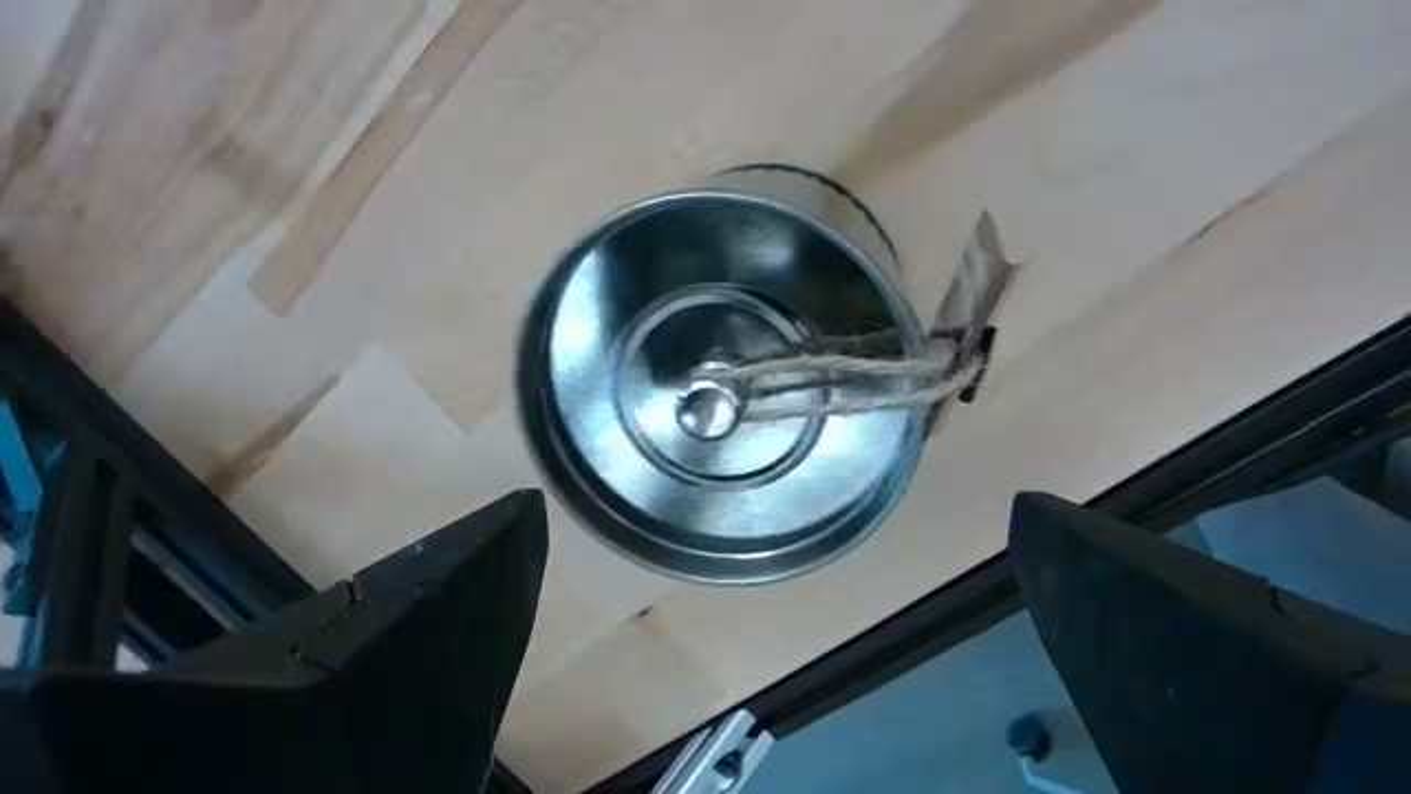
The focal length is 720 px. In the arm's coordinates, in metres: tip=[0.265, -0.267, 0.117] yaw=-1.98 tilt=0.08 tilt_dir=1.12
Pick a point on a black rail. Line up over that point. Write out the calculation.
Black rail: pixel (882, 662)
Where the gripper would land: (776, 464)
Error right in the image ≈ 0.041 m
Error up in the image ≈ -0.117 m
Image right, in the arm's axes = (cos(yaw), sin(yaw)) = (cos(-1.98), sin(-1.98)) = (-0.398, -0.917)
Image up, in the arm's axes = (-sin(yaw), cos(yaw)) = (0.917, -0.398)
Move = error right × image right + error up × image up = 0.041 × (-0.398, -0.917) + (-0.117) × (0.917, -0.398) = (-0.124, 0.009) m
New position = tip + move = (0.265, -0.267) + (-0.124, 0.009) = (0.141, -0.258) m
Distance to move = √((-0.124)² + 0.009²) = 0.124 m
Lined up before the move (within 0.02 m)? 0.124 ≥ 0.02, so no
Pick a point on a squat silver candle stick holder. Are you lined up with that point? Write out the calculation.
Squat silver candle stick holder: pixel (730, 373)
Where the gripper would land: (776, 464)
Error right in the image ≈ -0.008 m
Error up in the image ≈ 0.017 m
Image right, in the arm's axes = (cos(yaw), sin(yaw)) = (cos(-1.98), sin(-1.98)) = (-0.398, -0.917)
Image up, in the arm's axes = (-sin(yaw), cos(yaw)) = (0.917, -0.398)
Move = error right × image right + error up × image up = -0.008 × (-0.398, -0.917) + 0.017 × (0.917, -0.398) = (0.019, 0.001) m
New position = tip + move = (0.265, -0.267) + (0.019, 0.001) = (0.284, -0.266) m
Distance to move = √(0.019² + 0.001²) = 0.019 m
Lined up (within 0.02 m)? 0.019 < 0.02, so yes
